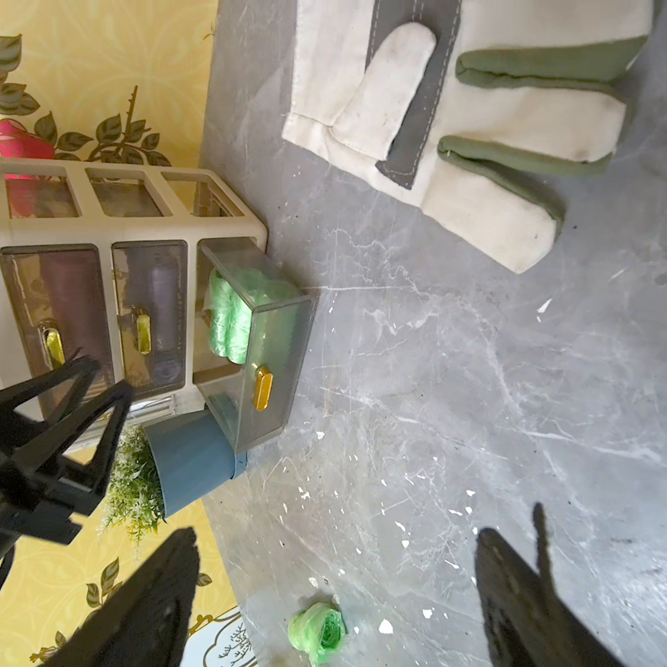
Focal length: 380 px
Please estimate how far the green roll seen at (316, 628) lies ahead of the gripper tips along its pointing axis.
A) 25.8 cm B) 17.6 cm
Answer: B
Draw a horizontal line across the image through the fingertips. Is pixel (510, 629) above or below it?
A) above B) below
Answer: B
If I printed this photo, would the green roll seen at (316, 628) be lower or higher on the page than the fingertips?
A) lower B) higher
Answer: A
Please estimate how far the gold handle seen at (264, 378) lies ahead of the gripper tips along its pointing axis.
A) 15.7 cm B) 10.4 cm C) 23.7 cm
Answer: C
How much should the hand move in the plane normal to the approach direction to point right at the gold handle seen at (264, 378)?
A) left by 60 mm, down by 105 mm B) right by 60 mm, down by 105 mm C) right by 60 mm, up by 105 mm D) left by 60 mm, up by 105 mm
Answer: A
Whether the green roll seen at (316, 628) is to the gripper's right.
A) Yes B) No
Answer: B
